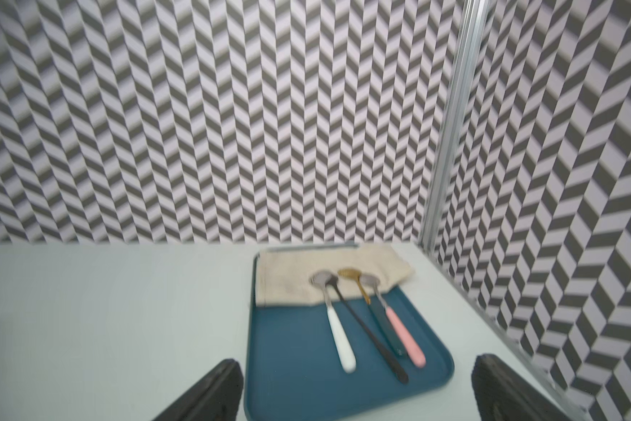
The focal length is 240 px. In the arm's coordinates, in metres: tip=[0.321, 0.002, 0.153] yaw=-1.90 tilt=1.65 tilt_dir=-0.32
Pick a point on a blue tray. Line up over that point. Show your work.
Blue tray: at (301, 393)
Where the gripper would land: below the image
Gap right in the image ~ -0.023 m
Gap up in the image ~ 0.094 m
Image right, in the arm's axes = (cos(yaw), sin(yaw)) = (cos(-1.90), sin(-1.90)) = (-0.323, -0.946)
Image up, in the arm's axes = (-sin(yaw), cos(yaw)) = (0.946, -0.323)
Move = gap right * image right + gap up * image up = -0.023 * (-0.323, -0.946) + 0.094 * (0.946, -0.323) = (0.096, -0.009) m
Goal = tip + move = (0.321, 0.002) + (0.096, -0.009) = (0.417, -0.007) m
Distance to move = sqrt(0.096**2 + (-0.009)**2) = 0.096 m
Already lined up (within 0.02 m)? 0.096 >= 0.02, so no
